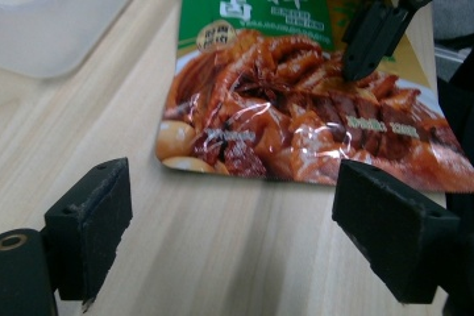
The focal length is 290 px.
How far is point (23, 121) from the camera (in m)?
0.155
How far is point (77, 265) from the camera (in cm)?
6.7
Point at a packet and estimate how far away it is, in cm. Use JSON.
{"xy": [266, 119], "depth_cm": 15.1}
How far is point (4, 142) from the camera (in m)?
0.148
